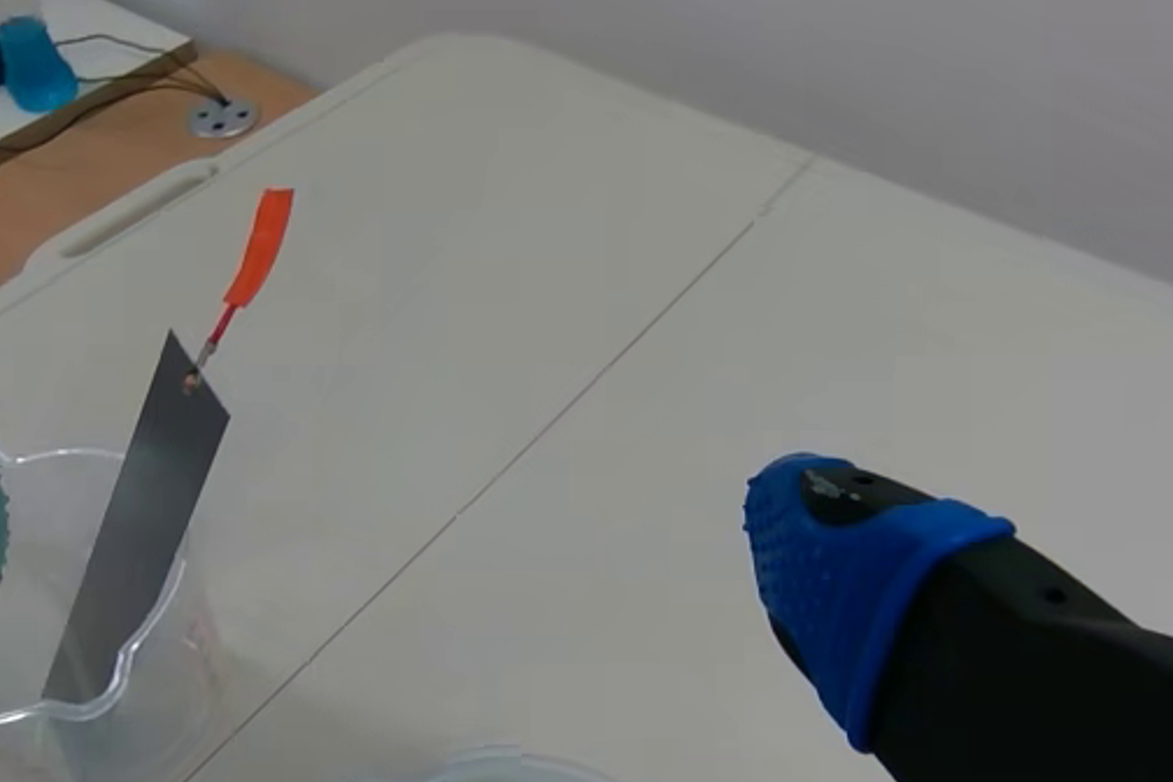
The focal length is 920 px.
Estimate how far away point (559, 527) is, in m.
0.373
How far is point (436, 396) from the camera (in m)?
0.417
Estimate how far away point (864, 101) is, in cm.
60.5
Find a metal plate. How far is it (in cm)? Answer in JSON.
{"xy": [210, 119], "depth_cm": 93.9}
